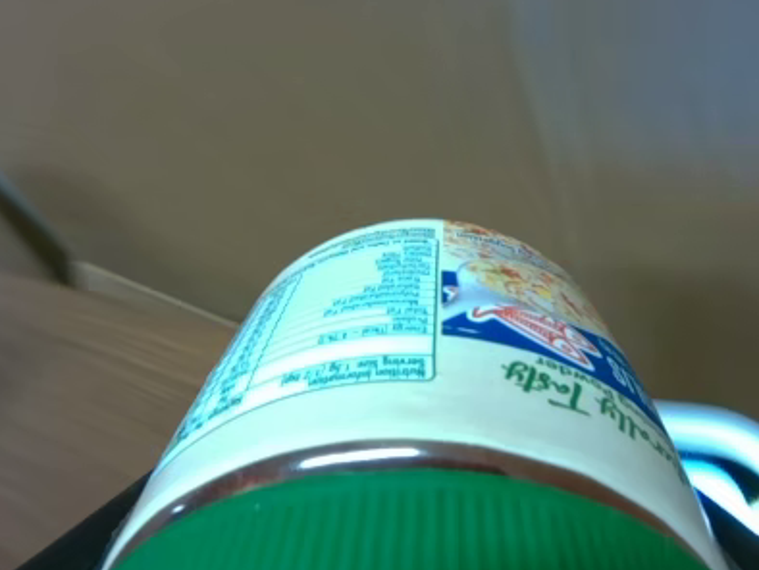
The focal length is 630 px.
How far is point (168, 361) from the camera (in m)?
0.41
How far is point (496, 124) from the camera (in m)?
0.20
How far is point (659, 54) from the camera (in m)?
0.16
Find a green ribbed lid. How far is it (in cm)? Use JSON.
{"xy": [395, 540], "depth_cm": 5.0}
